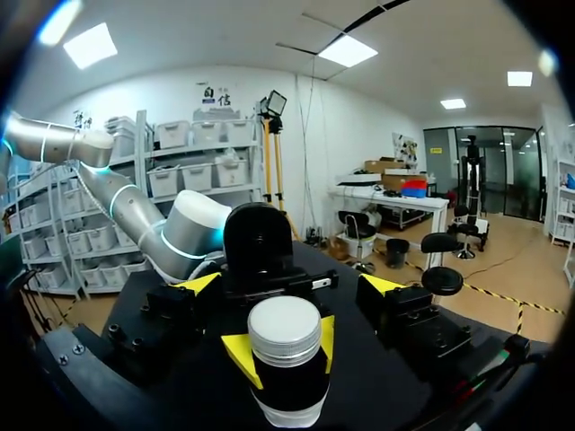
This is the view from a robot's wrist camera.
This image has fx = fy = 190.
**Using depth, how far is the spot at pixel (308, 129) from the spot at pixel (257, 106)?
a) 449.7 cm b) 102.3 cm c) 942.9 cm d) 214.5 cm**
b

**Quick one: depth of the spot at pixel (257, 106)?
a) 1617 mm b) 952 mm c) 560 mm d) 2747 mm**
a

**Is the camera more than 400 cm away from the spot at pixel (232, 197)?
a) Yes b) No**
b

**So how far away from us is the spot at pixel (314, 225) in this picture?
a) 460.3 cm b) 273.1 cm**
b

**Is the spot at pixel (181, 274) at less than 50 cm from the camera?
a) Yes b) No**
a

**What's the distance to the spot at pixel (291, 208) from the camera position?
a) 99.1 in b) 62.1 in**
a

